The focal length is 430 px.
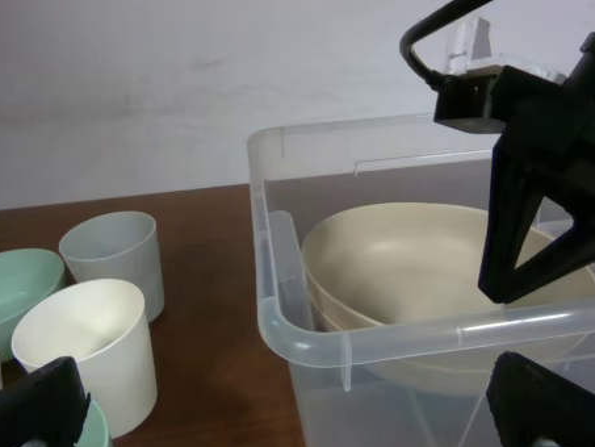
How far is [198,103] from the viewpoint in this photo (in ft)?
1.84

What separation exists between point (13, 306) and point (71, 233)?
131 millimetres

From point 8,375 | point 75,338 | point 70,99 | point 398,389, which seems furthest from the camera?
point 70,99

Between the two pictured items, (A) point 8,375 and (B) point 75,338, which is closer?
(B) point 75,338

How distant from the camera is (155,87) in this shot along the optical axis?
1.783 feet

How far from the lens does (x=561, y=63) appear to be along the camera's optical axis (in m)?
0.59

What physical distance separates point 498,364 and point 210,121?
1.748ft

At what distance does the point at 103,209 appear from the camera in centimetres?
57.9

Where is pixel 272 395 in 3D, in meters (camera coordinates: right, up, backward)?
(-0.018, -0.121, -0.298)

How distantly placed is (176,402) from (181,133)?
1.247 ft

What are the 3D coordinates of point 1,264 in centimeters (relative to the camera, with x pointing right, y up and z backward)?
(-29.0, -4.1, -41.1)

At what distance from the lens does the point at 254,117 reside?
0.58 m

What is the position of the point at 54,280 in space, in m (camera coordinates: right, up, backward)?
(-0.235, -0.055, -0.406)

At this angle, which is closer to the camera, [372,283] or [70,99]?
[372,283]

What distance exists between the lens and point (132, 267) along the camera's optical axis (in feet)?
1.09

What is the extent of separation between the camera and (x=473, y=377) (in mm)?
184

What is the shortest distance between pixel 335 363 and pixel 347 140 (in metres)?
0.27

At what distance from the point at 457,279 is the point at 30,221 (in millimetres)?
532

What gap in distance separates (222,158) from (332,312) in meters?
0.39

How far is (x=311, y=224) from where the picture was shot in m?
0.42

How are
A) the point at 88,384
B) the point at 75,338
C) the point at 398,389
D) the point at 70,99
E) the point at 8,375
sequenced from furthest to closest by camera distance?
the point at 70,99, the point at 8,375, the point at 75,338, the point at 88,384, the point at 398,389

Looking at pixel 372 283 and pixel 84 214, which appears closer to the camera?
pixel 372 283

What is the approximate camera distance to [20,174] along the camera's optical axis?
0.58m
